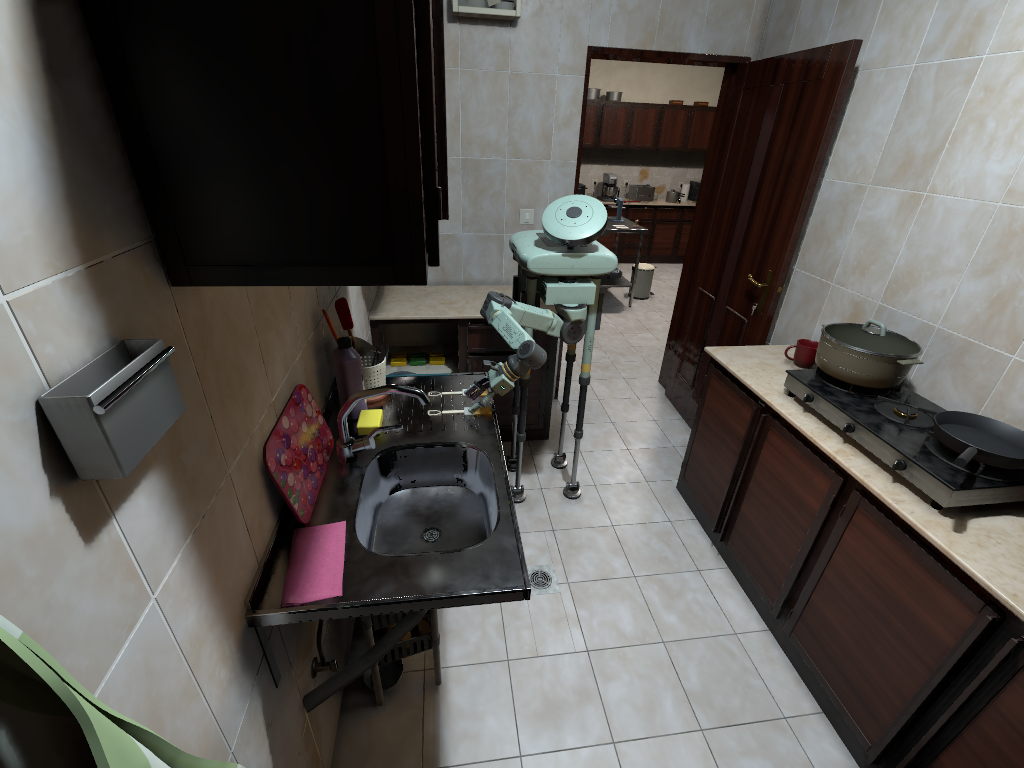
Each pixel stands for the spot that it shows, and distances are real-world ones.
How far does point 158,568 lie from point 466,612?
145.0 centimetres

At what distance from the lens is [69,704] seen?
35.0 cm

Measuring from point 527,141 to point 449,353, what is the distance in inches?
50.43

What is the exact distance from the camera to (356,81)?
57.9 centimetres

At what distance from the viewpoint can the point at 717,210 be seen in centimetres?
273.0

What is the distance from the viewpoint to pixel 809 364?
1.99m

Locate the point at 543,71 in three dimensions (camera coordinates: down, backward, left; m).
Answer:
(-1.600, -2.398, -0.161)

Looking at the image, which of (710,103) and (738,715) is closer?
(738,715)

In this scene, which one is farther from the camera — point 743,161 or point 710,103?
point 710,103

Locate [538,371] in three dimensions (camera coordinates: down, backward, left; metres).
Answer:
(-0.071, -2.667, -0.151)

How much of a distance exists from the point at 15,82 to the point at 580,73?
8.303 ft

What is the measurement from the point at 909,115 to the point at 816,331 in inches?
34.04

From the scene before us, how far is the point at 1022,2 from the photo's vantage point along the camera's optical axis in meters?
1.36

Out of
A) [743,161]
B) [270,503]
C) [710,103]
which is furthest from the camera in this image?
[710,103]

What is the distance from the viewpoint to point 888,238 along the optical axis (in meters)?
1.79

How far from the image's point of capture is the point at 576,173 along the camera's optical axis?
2654mm

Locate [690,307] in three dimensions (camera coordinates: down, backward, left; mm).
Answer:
(-500, -3061, -1166)

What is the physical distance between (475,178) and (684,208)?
5.04 metres

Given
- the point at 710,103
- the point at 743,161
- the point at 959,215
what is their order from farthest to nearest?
the point at 710,103 > the point at 743,161 > the point at 959,215

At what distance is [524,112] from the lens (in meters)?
2.48

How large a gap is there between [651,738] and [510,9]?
306.2cm

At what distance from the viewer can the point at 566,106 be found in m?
2.49

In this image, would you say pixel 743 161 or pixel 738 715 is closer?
pixel 738 715
